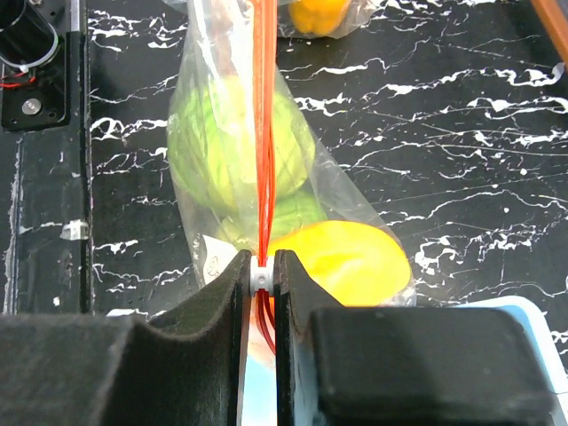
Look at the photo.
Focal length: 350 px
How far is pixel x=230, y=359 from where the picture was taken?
0.072 metres.
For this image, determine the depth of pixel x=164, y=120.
0.377 metres.
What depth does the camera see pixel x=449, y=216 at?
0.346 metres.
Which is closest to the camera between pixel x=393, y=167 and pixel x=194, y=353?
Pixel x=194, y=353.
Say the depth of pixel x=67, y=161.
0.367 metres.
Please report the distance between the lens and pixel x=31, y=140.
0.373 metres.
